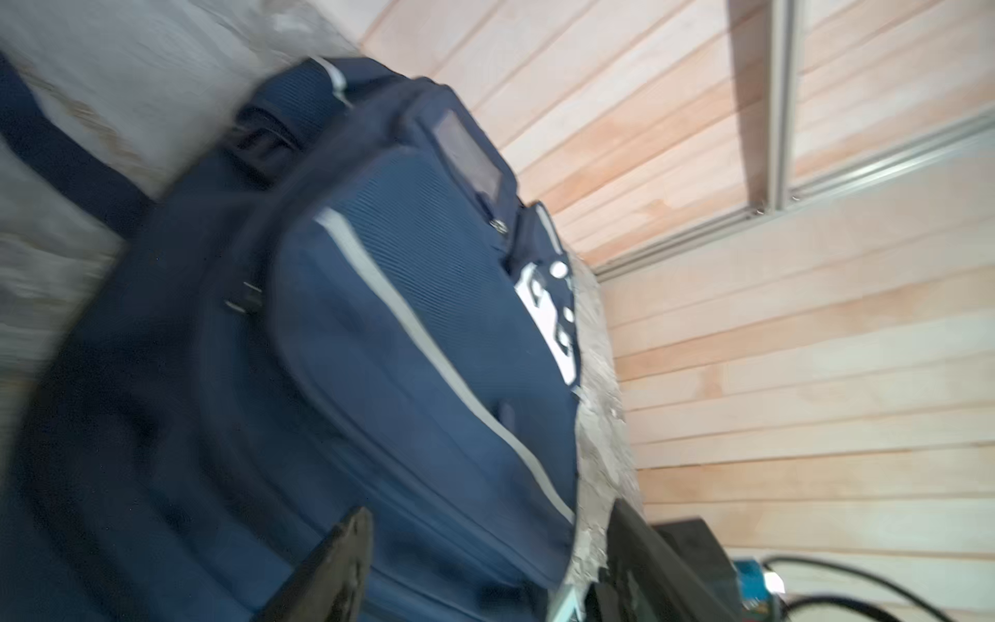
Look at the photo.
Question: Would turning the camera to the left make the strap @ (84, 180) drift toward the edge of the frame? Answer in JSON.
Answer: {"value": "no"}

Question: If the photo were mistakenly rotated 180 degrees and then flipped left-to-right, which side of centre would the strap @ (84, 180) be on, right or left? Answer in JSON.
Answer: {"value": "left"}

